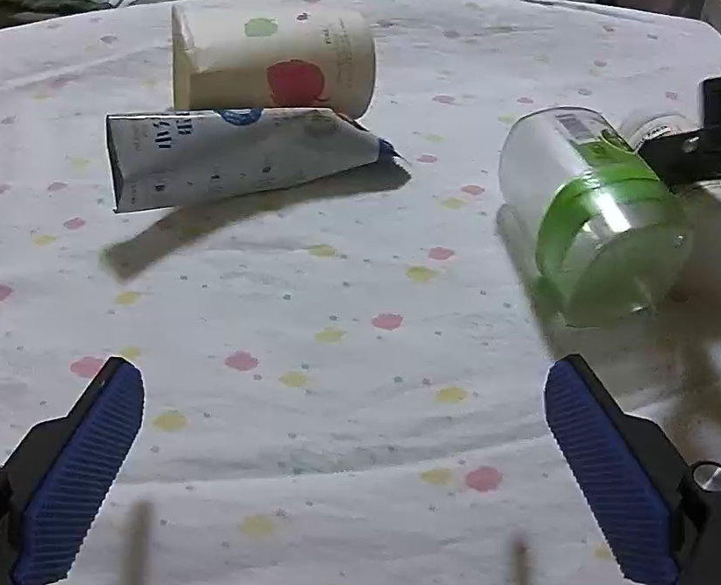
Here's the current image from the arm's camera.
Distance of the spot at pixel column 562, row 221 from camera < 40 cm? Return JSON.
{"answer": true}
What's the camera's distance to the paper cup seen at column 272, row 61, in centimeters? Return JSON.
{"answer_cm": 19.9}
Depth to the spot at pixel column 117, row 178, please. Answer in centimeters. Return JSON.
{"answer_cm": 17.8}
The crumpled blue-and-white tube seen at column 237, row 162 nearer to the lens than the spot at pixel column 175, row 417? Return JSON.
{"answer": false}
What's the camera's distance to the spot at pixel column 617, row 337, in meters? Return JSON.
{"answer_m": 0.181}
